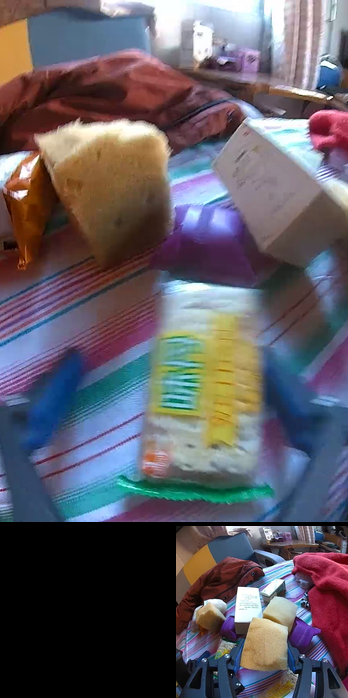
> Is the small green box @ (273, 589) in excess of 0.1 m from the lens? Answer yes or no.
yes
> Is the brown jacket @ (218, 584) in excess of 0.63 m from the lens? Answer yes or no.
no
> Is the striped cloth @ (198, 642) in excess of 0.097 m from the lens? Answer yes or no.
yes
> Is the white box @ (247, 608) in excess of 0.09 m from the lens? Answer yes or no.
yes
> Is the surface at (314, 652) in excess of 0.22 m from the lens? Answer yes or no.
no
